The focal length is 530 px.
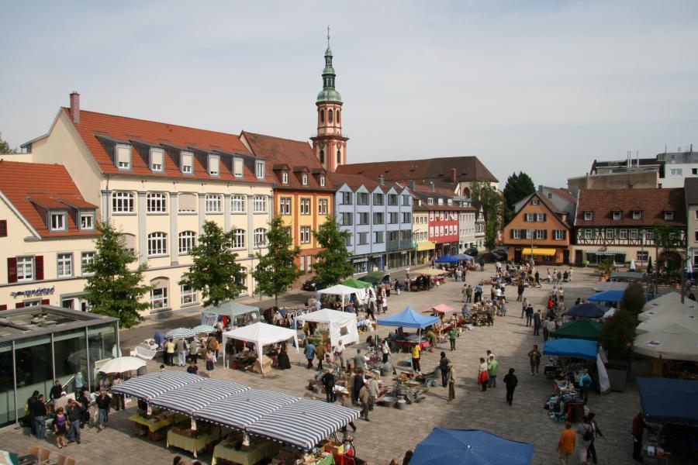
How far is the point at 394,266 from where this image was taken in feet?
209

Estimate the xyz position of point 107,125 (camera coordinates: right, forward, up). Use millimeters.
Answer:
(-16387, 35844, 7286)

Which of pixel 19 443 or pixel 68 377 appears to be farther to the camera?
pixel 68 377

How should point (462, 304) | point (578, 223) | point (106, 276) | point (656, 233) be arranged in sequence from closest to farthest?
point (106, 276), point (462, 304), point (656, 233), point (578, 223)

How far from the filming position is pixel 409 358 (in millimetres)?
23156

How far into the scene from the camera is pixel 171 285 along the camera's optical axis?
118 ft

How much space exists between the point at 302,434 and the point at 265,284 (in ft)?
71.7

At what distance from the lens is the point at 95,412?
55.2ft

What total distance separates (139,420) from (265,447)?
14.7 feet

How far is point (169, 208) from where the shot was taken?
3619 centimetres

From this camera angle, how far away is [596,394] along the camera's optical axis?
18938 millimetres

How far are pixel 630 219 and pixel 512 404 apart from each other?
49.2 meters

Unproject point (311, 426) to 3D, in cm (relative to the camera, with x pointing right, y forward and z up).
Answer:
(-87, 1229, -452)

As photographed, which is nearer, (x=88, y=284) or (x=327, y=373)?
(x=327, y=373)

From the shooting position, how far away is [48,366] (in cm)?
1764

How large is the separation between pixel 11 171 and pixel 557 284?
42687 mm

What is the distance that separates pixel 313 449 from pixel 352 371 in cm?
641

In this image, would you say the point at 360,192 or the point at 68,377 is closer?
the point at 68,377

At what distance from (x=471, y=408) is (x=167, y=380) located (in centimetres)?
986

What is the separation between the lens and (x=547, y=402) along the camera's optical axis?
58.5 ft

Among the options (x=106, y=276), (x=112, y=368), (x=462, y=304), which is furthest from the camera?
(x=462, y=304)

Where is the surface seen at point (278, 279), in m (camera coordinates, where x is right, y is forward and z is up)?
(-4.51, 33.59, -2.98)

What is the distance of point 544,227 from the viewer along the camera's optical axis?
62844 mm
